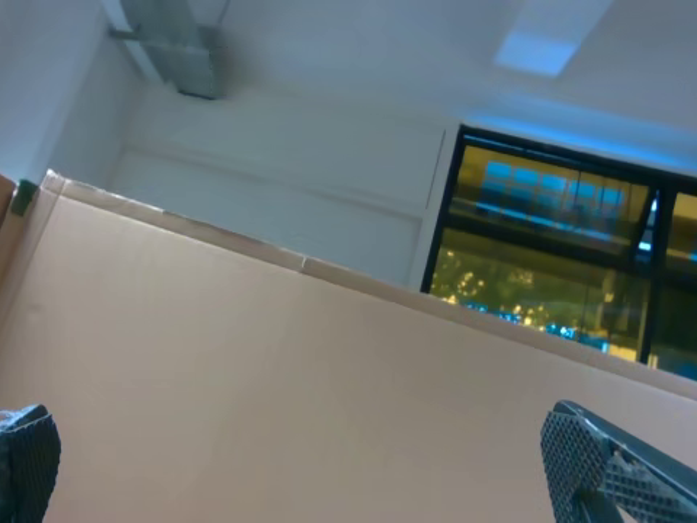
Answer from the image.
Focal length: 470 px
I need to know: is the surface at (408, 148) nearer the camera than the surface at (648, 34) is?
No

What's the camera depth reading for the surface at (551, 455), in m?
0.09 m

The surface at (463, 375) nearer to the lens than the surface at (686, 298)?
Yes

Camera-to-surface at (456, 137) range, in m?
2.80 m

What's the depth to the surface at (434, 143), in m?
2.77 m

